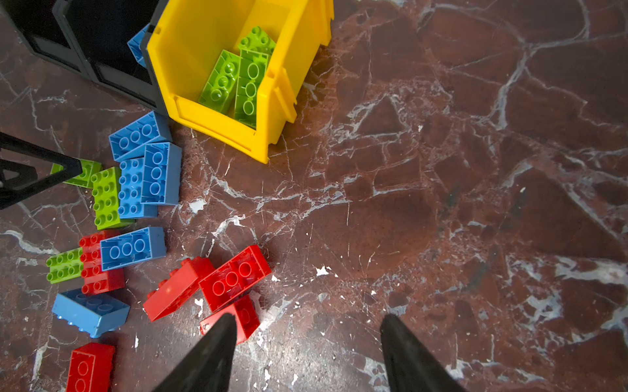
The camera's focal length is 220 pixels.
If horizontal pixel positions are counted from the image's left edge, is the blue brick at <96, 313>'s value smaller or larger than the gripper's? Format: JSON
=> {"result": "smaller"}
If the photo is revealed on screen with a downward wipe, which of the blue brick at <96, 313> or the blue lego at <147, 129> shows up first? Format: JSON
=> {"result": "the blue lego"}
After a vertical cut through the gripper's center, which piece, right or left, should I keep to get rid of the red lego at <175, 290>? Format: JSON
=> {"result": "right"}
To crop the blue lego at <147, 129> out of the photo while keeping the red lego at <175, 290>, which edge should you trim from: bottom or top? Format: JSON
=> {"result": "top"}
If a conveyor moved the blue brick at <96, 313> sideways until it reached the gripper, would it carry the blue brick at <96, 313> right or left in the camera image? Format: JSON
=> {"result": "right"}
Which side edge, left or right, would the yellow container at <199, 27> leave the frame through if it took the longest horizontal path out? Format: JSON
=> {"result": "right"}
